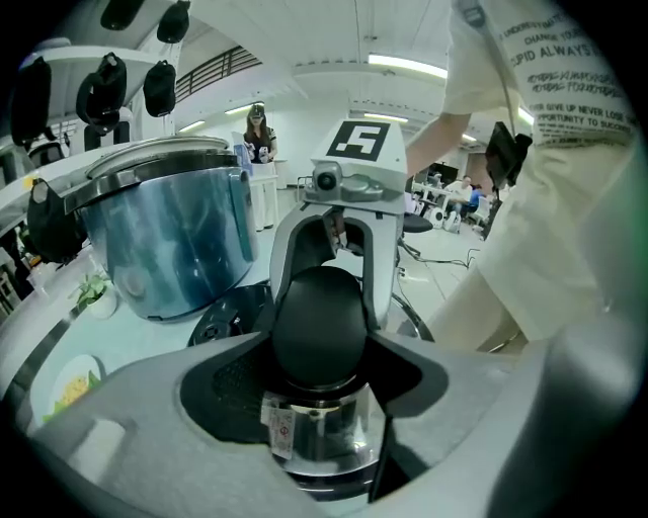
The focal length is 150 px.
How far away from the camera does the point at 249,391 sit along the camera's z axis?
2.66 inches

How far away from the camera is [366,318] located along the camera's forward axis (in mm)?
94

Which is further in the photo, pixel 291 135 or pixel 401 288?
pixel 291 135

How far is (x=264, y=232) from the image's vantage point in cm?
204.9

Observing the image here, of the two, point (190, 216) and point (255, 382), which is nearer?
point (255, 382)

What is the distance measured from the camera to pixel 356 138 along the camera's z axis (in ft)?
0.400

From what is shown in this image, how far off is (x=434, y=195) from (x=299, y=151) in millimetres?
3493

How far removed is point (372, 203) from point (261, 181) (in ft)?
4.863

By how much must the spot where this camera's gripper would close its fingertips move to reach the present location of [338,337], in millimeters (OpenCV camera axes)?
(5, -2, -18)

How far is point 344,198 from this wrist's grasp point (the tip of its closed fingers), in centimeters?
11.4

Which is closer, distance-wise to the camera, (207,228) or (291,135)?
(207,228)

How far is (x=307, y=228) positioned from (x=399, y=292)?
1.243 m

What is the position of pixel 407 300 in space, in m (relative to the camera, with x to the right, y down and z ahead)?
(0.691, 0.340, 1.076)

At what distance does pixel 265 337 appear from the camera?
9.1cm

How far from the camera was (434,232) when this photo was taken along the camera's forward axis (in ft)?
8.087

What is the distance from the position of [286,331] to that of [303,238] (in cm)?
8.5

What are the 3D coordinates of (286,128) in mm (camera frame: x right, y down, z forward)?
(-842, -3298, 3195)

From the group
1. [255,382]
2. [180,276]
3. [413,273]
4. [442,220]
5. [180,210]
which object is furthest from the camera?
[442,220]

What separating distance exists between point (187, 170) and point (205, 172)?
1.9cm

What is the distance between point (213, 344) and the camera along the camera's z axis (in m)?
0.066

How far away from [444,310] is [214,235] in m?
1.481

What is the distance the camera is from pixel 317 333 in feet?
0.307

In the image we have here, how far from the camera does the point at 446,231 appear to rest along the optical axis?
261.9 cm

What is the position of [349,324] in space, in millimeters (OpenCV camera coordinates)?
(21, 45, 97)

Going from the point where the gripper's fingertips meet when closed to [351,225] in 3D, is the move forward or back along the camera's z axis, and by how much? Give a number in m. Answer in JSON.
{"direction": "forward", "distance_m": 0.022}

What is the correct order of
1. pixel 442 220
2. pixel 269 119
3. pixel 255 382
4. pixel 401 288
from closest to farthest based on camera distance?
pixel 255 382 → pixel 401 288 → pixel 442 220 → pixel 269 119

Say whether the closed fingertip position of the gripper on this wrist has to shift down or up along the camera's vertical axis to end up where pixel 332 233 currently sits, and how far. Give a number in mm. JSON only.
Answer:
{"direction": "up", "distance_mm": 79}
